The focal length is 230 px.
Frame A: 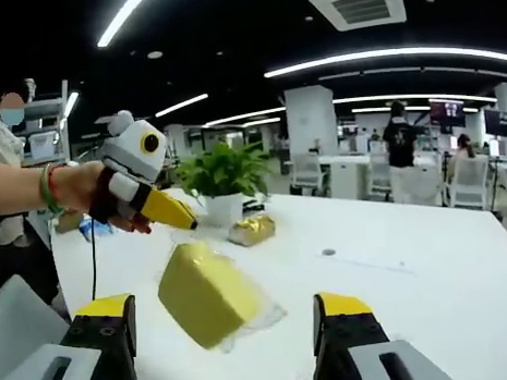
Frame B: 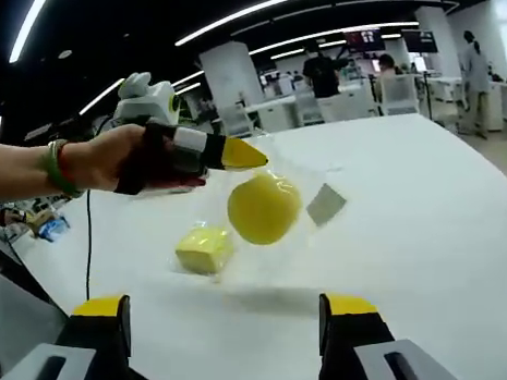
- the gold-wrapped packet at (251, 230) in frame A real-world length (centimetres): 16.2
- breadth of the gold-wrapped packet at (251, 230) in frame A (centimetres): 8.9
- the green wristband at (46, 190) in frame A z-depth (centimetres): 24.4
